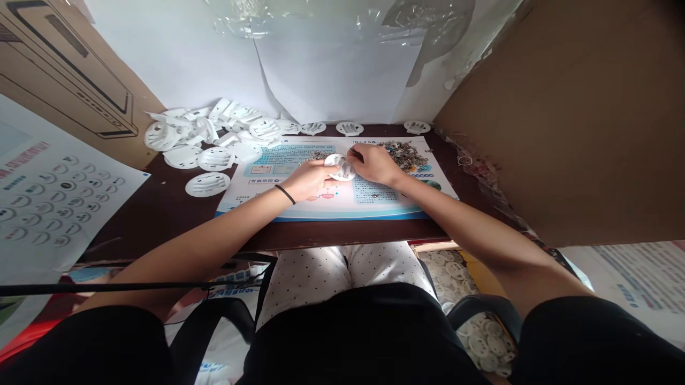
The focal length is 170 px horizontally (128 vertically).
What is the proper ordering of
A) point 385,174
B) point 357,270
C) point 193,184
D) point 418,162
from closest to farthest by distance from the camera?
1. point 385,174
2. point 193,184
3. point 418,162
4. point 357,270

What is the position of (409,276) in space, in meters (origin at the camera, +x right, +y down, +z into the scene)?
(0.153, 0.249, 0.388)

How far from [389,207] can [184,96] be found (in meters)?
0.826

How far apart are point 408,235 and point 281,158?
315 mm

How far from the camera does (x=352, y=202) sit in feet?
0.992

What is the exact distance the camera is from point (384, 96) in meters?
0.393

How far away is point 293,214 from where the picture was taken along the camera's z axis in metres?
0.273

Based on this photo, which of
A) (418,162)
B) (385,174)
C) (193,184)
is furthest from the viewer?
(418,162)

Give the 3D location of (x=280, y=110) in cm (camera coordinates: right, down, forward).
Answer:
(-14.5, -25.9, 40.4)

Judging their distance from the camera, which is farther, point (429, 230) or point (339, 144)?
point (339, 144)

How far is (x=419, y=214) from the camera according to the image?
28.4 cm

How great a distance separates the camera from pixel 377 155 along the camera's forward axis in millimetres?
272

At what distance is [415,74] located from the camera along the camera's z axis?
35.3 centimetres

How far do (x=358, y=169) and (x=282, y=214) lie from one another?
0.516ft

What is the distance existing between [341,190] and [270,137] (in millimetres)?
223

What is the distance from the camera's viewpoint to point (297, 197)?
0.258 m

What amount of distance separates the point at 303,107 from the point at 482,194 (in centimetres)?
44.8

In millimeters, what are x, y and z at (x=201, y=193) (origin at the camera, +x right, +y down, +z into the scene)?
(-238, -1, 290)

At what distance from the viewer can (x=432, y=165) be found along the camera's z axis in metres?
0.370

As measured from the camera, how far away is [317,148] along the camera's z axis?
39.2 centimetres

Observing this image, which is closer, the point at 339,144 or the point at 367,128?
the point at 339,144

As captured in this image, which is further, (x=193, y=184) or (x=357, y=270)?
(x=357, y=270)

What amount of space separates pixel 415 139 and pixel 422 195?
0.250 meters
